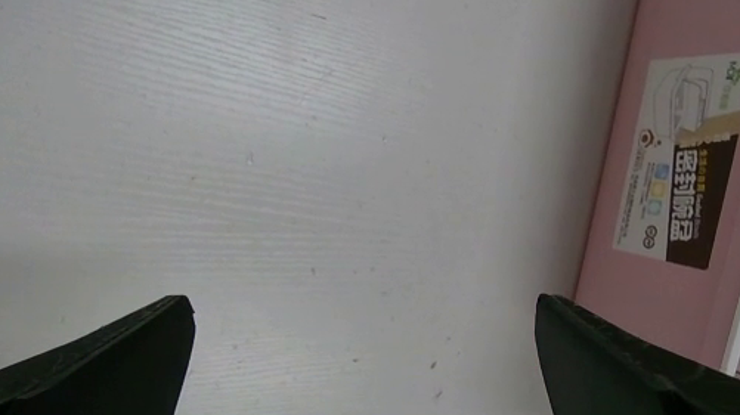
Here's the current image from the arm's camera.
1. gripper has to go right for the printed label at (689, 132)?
yes
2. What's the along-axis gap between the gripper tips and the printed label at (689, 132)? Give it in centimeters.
24.1 cm
